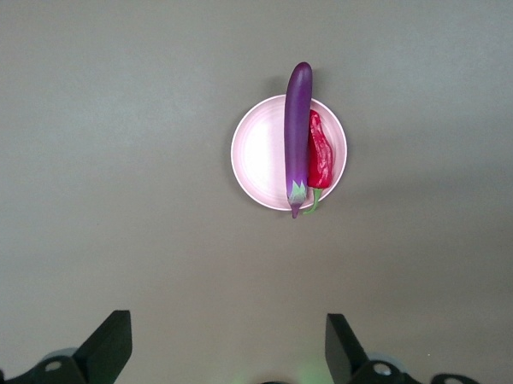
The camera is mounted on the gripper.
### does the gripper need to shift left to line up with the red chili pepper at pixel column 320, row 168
no

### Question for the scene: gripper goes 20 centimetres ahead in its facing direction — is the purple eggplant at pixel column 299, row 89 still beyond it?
yes

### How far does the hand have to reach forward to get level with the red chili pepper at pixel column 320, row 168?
40.2 centimetres

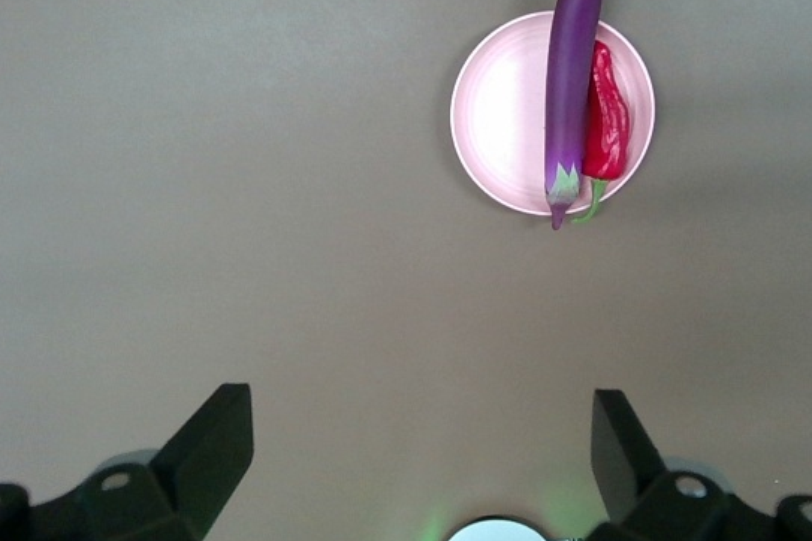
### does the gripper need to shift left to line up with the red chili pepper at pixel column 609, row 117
no

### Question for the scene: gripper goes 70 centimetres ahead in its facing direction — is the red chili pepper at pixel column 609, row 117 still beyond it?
no

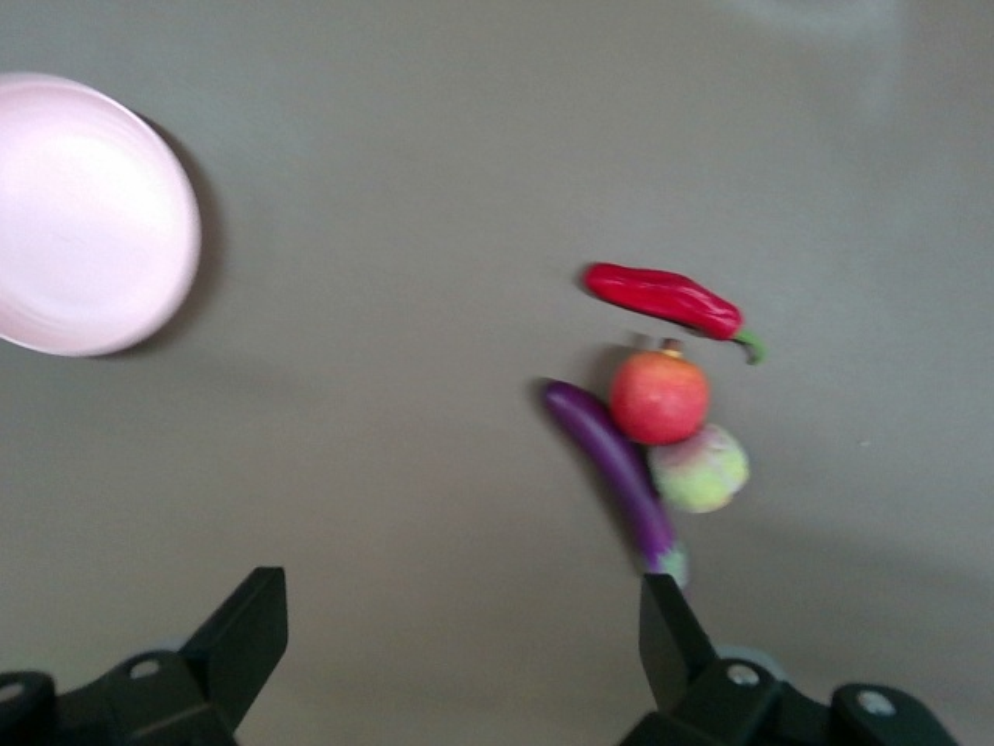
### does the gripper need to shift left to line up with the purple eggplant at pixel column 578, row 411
no

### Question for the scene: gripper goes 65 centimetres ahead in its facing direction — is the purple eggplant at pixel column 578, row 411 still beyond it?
no

